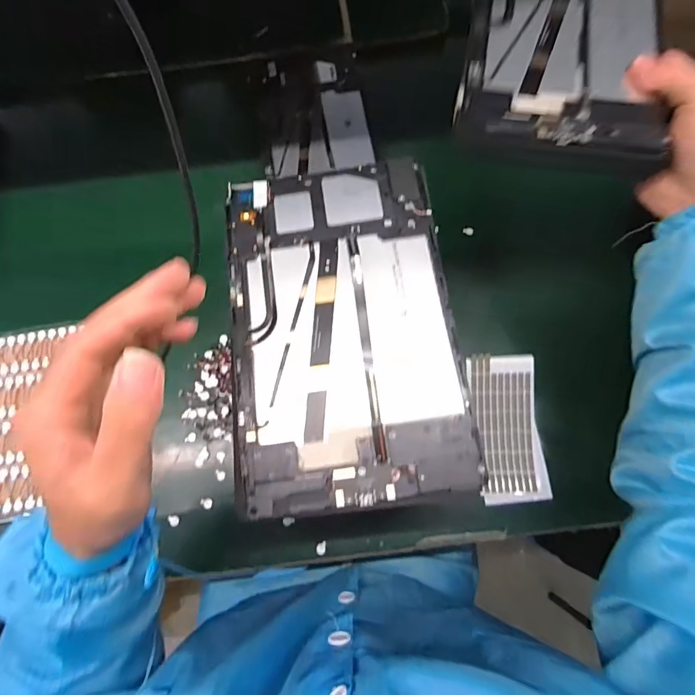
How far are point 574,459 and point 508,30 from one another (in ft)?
1.551

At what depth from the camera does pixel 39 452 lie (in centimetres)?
18.8

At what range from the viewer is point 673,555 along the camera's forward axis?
252mm

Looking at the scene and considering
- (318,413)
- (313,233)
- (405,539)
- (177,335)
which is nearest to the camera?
(177,335)

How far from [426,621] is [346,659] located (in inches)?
5.49

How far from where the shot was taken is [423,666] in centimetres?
26.5

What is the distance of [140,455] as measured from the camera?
0.611ft

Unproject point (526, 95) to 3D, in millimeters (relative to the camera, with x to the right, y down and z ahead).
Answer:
(140, -197, 328)

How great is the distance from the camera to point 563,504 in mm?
541

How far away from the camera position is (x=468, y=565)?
2.039 ft

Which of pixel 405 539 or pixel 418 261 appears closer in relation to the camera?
pixel 418 261

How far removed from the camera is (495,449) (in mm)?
451

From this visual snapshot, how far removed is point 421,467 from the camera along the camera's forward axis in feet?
0.833

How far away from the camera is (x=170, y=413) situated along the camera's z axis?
0.472m

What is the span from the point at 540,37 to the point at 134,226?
20.59 inches

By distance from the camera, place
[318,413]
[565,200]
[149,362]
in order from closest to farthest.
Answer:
[149,362], [318,413], [565,200]

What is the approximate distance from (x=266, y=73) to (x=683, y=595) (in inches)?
27.63

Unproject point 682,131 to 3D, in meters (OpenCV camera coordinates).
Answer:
(0.239, -0.154, 0.299)

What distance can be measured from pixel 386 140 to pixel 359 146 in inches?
1.42

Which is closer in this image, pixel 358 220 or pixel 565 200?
pixel 358 220

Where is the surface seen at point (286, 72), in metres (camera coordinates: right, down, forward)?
(-0.085, -0.387, 0.590)

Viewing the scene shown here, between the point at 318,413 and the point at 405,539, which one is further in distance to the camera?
the point at 405,539

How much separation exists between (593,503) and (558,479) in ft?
0.172
